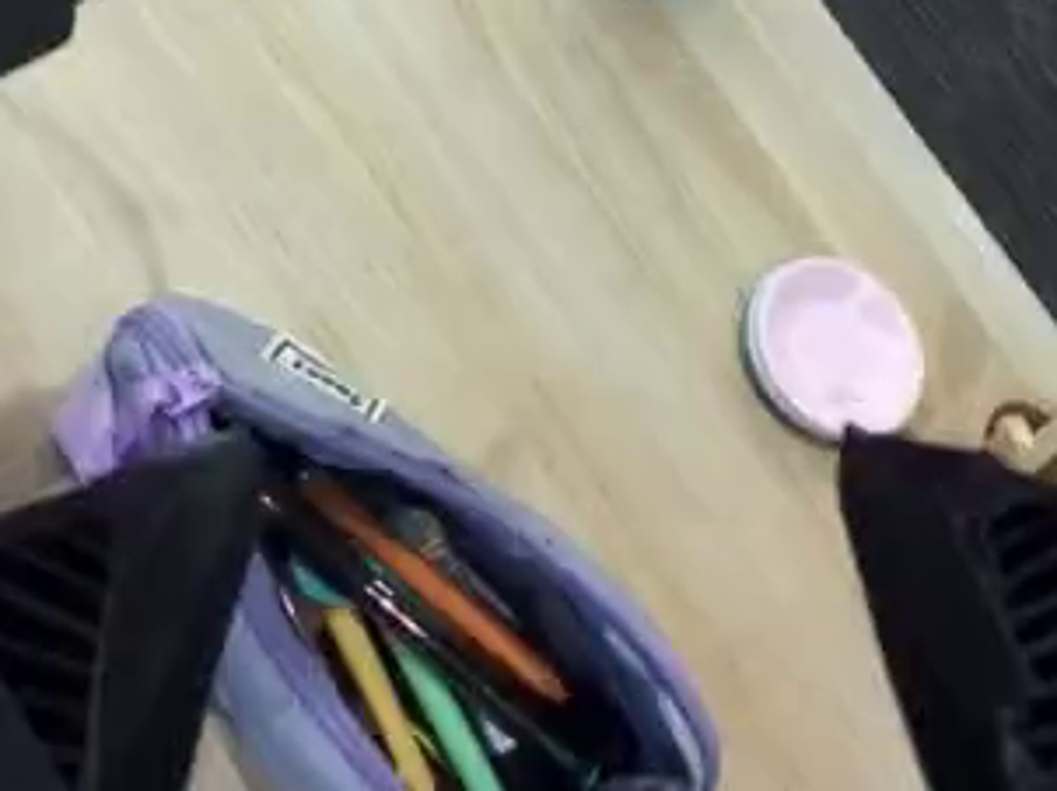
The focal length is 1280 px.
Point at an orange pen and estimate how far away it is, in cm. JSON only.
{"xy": [442, 596], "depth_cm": 39.7}
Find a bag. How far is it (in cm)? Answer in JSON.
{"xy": [194, 372], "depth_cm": 33.4}
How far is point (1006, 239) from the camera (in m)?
1.867
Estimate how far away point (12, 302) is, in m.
0.415
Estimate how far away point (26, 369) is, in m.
0.409
